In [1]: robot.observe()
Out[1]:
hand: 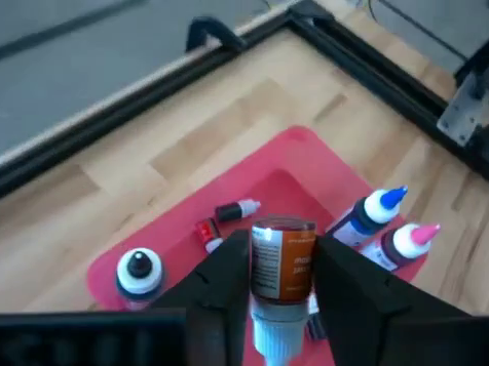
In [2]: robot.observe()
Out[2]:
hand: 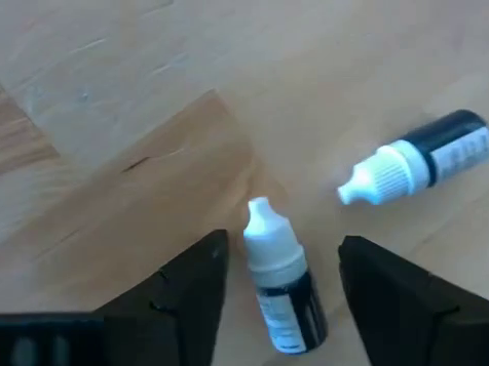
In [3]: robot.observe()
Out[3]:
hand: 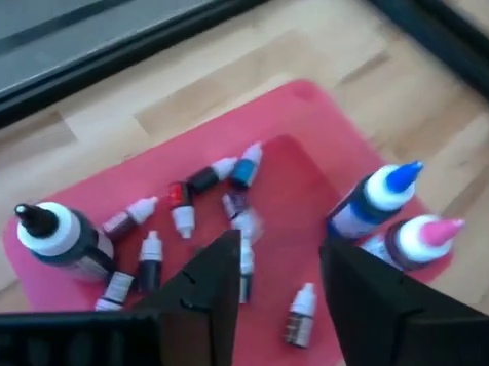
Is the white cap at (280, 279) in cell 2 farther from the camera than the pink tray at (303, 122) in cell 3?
no
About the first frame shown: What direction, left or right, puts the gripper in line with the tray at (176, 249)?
left
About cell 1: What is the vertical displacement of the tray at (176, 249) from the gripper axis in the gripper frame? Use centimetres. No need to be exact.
down by 12 centimeters
